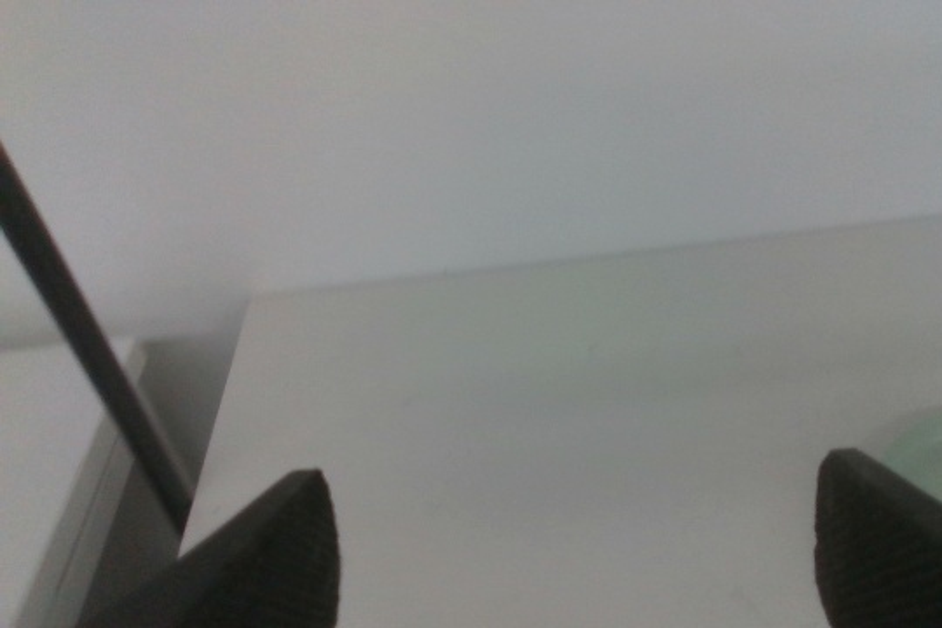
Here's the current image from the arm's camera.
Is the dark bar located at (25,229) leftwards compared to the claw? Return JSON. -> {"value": true}
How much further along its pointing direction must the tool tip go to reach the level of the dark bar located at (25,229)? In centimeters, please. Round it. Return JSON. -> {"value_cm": 31}
